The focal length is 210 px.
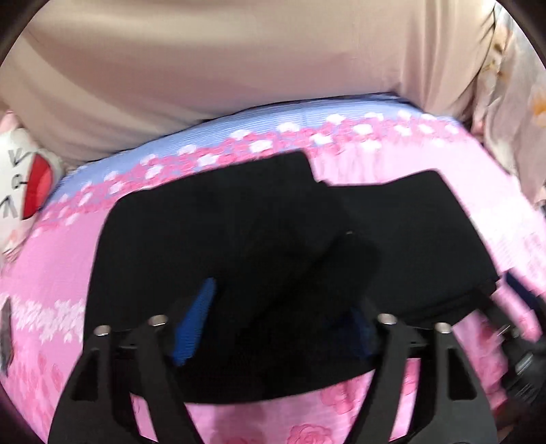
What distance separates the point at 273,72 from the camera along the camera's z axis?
0.986 feet

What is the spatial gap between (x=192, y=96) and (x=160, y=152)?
13.0 centimetres

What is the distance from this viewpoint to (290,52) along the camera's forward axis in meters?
0.26

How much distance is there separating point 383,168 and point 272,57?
0.825 feet

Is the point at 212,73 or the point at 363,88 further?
the point at 363,88

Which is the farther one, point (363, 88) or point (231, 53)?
point (363, 88)

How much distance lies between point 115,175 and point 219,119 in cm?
25.8

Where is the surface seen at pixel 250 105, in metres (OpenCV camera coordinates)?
(-0.043, -0.243, 0.387)

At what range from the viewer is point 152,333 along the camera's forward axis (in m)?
0.06

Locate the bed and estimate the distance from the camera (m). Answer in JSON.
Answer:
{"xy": [426, 164], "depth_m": 0.268}

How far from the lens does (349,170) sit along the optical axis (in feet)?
0.87

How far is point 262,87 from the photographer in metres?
0.34

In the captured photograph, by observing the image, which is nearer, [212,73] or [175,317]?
[175,317]

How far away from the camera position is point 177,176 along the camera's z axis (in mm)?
301

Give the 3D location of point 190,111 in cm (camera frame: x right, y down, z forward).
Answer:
(-16.7, -22.8, 36.7)

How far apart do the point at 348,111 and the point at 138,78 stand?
1.402 ft

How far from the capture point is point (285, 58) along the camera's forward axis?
27.5 cm

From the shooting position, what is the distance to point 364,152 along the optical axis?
0.959 feet

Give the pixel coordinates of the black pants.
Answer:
(239, 239)
